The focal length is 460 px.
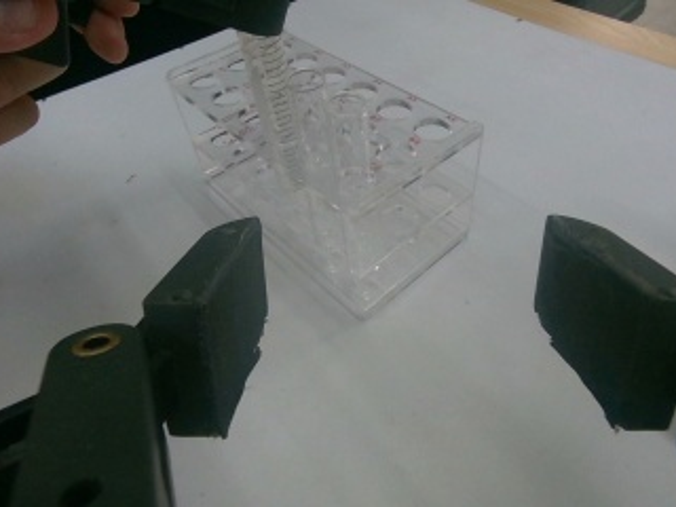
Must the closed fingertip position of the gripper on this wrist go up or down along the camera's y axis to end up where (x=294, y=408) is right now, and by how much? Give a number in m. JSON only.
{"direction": "down", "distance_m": 0.059}

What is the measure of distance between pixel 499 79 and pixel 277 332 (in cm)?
26.8

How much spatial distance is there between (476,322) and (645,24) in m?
2.232

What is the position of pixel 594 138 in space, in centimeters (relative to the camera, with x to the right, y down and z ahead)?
(17.2, -7.7, 29.5)

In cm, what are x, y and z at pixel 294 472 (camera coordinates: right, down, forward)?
(-1.7, 8.7, 18.2)

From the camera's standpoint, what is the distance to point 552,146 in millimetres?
294

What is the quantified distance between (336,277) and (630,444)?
146 millimetres

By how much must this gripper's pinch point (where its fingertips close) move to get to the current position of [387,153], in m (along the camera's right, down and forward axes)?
(0.005, -0.051, 0.084)

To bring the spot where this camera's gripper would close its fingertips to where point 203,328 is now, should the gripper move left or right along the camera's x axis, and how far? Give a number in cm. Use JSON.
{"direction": "left", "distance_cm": 3.7}

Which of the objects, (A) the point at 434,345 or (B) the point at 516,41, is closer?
(A) the point at 434,345

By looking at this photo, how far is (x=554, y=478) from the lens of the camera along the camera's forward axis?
0.169m

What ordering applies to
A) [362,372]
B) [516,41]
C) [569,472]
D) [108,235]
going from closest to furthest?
[569,472]
[362,372]
[108,235]
[516,41]

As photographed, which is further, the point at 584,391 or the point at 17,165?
the point at 17,165

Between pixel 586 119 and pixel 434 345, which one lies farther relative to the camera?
pixel 586 119

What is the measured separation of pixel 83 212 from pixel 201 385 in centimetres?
26.8

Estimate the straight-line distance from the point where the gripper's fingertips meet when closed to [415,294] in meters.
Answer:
0.122

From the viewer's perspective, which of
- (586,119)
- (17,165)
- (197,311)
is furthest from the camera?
(17,165)

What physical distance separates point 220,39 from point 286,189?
0.980ft

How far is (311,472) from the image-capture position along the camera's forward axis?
0.595ft

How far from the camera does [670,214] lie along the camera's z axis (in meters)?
0.246

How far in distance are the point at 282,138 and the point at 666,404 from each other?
0.565 ft

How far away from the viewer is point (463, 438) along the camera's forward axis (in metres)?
0.182

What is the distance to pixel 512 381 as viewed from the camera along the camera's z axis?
195 mm

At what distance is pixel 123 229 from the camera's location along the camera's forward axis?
0.285 meters

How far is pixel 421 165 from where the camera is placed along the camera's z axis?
0.186m

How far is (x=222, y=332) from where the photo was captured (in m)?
0.078

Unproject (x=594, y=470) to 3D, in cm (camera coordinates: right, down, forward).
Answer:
(9.9, 8.3, 16.9)
